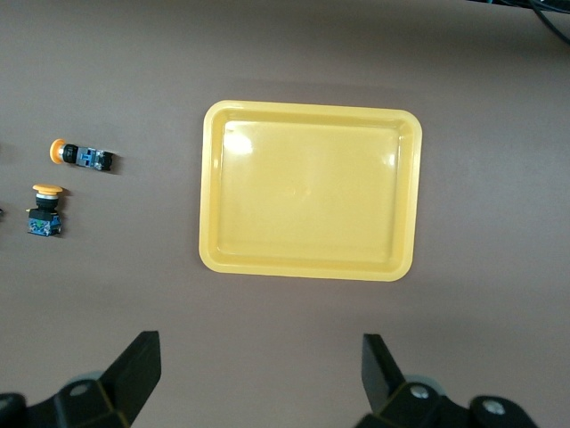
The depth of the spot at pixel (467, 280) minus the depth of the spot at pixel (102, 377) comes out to 45 cm.
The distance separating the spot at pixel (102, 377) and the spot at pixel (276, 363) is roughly 50 cm.
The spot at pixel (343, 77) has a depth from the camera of 54 cm.
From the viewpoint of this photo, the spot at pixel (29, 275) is 56 cm away.
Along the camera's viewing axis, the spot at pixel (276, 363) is 57 cm out.
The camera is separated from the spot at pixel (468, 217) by 56 cm.
